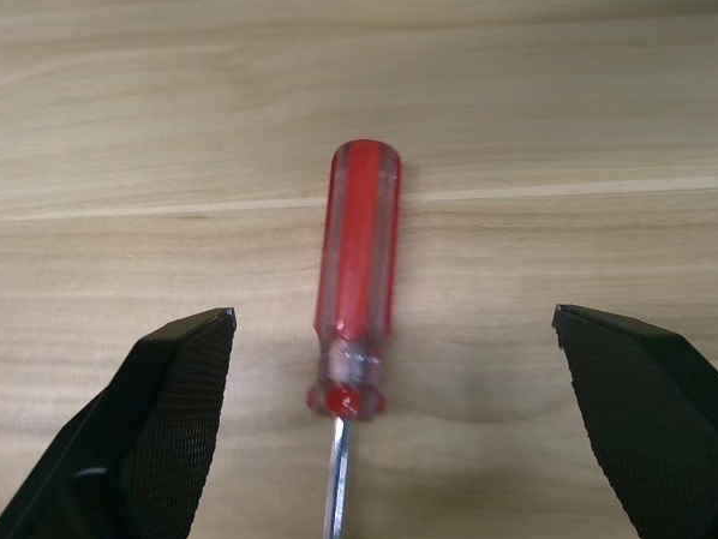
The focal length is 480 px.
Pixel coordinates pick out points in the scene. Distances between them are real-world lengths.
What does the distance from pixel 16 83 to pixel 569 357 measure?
0.740 ft

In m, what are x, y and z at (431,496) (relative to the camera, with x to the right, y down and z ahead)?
(0.022, 0.068, 0.139)

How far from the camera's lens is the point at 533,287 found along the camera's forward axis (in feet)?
0.503

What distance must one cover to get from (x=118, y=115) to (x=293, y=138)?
0.232 ft

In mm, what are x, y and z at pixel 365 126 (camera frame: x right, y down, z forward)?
(2, -52, 171)

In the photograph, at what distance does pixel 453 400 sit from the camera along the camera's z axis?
0.146 metres

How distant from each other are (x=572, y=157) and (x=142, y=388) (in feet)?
0.500

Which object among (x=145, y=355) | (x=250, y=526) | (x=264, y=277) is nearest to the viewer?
(x=145, y=355)

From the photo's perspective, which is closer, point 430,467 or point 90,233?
point 430,467

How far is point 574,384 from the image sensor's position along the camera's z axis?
3.75 inches

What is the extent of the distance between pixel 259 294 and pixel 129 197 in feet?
0.208

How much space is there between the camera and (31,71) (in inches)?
7.51

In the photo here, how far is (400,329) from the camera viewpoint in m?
0.153

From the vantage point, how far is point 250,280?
161 millimetres

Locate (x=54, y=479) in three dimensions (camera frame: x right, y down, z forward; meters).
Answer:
(-0.037, 0.026, 0.056)

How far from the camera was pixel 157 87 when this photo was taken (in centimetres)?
18.3

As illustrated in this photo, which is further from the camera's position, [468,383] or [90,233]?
[90,233]

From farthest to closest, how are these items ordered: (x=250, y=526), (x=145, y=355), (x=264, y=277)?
(x=264, y=277) > (x=250, y=526) > (x=145, y=355)

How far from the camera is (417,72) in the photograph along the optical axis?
17.5cm

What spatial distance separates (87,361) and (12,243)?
0.057 meters

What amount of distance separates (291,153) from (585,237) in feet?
0.346

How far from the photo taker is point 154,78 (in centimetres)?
18.5

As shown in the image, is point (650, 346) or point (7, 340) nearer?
point (650, 346)
